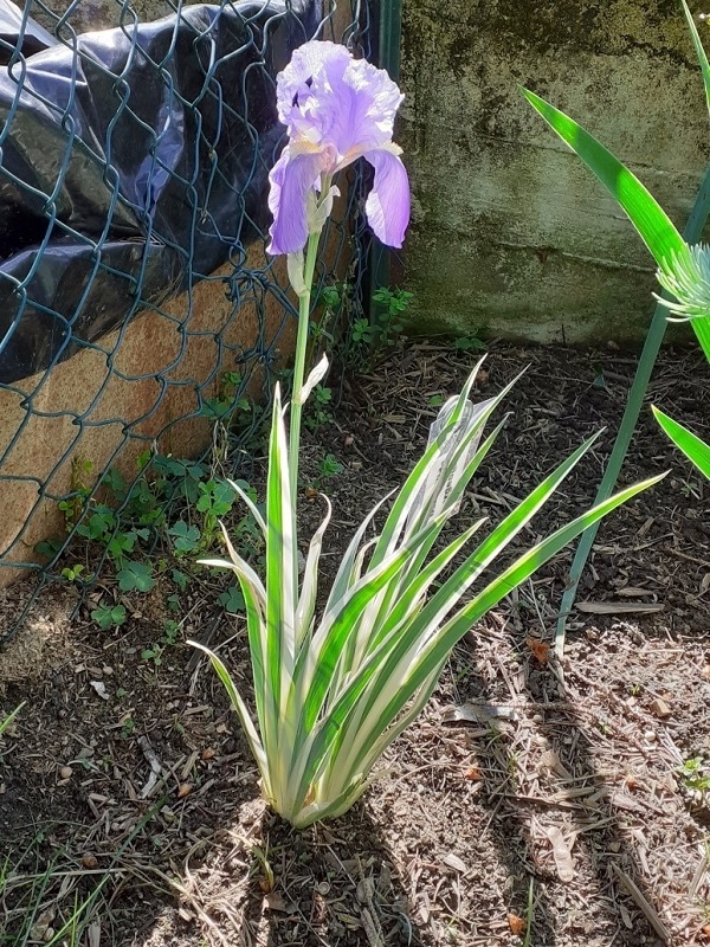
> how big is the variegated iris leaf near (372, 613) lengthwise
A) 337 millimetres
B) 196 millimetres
A
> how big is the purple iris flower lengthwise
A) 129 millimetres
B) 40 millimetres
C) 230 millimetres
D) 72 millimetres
A
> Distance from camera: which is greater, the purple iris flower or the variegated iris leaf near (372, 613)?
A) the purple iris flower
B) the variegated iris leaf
B
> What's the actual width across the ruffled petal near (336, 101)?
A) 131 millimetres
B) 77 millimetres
B
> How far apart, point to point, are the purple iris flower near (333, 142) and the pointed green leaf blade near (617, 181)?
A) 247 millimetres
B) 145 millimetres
A
